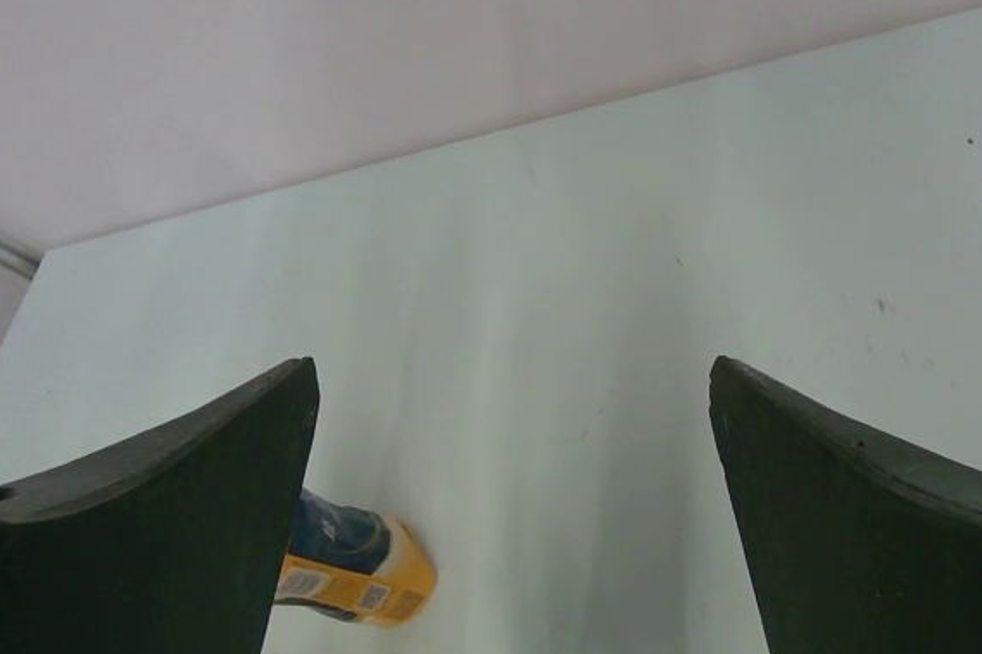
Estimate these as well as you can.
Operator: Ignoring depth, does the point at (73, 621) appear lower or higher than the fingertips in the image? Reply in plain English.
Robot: The point at (73, 621) is lower in the image.
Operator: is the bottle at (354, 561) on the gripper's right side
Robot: no
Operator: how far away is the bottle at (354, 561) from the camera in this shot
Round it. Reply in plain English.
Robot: The z-distance from the camera to the bottle at (354, 561) is 37cm.
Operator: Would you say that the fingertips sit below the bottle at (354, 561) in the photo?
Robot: No.
